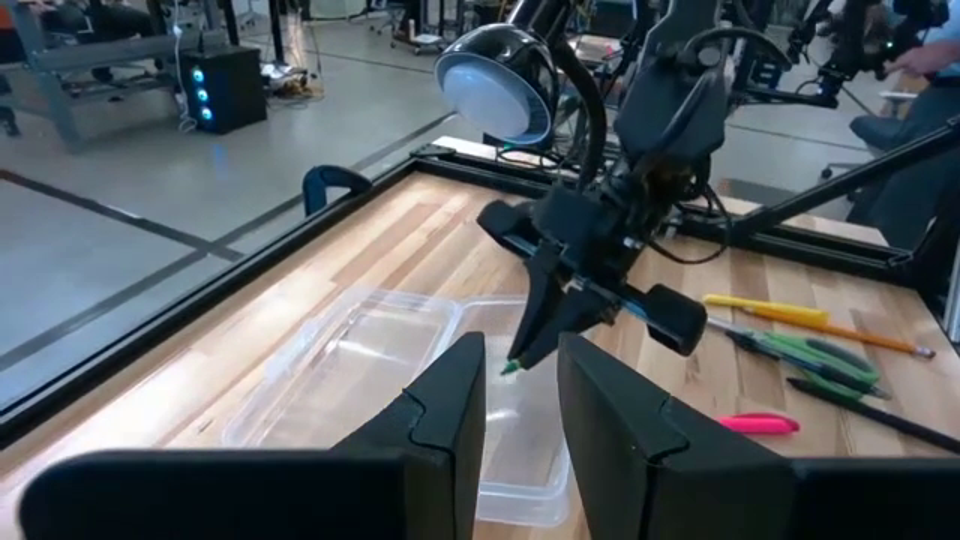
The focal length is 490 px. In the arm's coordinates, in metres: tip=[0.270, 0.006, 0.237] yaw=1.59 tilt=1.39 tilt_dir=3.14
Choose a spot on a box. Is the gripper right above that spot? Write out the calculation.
Box: at (360, 375)
Spot straight below the gripper: below the image
Error right in the image ≈ -0.096 m
Error up in the image ≈ 0.240 m
Image right, in the arm's axes = (cos(yaw), sin(yaw)) = (cos(1.59), sin(1.59)) = (-0.019, 1.000)
Image up, in the arm's axes = (-sin(yaw), cos(yaw)) = (-1.000, -0.019)
Move = error right × image right + error up × image up = -0.096 × (-0.019, 1.000) + 0.240 × (-1.000, -0.019) = (-0.238, -0.101) m
New position = tip + move = (0.270, 0.006) + (-0.238, -0.101) = (0.032, -0.095) m
Distance to move = √((-0.238)² + (-0.101)²) = 0.259 m
Lined up (within 0.02 m)? 0.259 ≥ 0.02, so no
